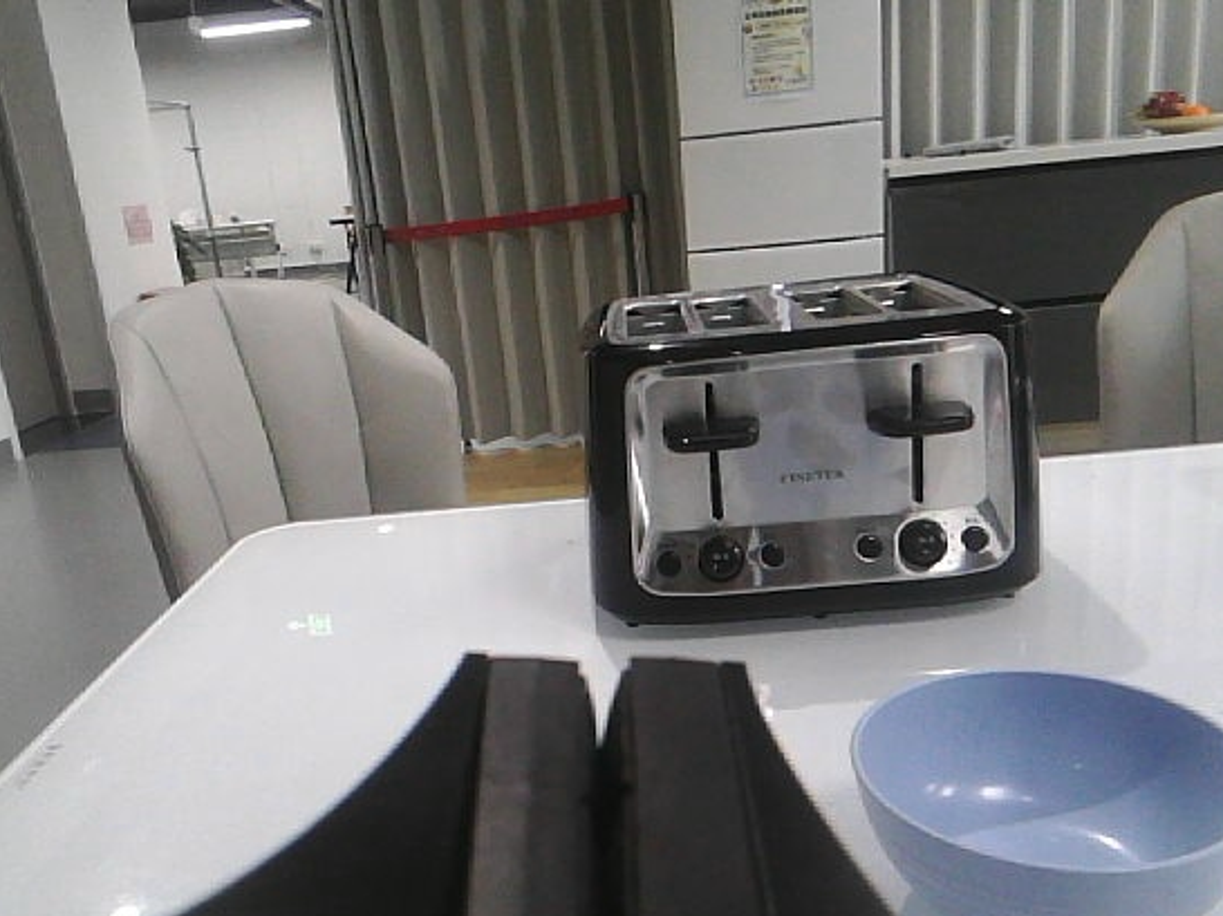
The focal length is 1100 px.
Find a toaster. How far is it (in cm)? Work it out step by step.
Position in the image: (809, 449)
Edges: (587, 464), (1034, 430)
Size in the image = √((1034 - 587)² + (464 - 430)²) = 448 px
Real size ≈ 25.3 cm
Depth = focal length × real size / size in the image = 1100 × 25.3 / 448 = 62.1 cm
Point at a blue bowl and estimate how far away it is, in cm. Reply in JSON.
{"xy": [1067, 811], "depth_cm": 43.8}
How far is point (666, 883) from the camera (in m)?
0.08
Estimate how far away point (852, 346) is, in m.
0.60
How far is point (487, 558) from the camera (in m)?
0.82
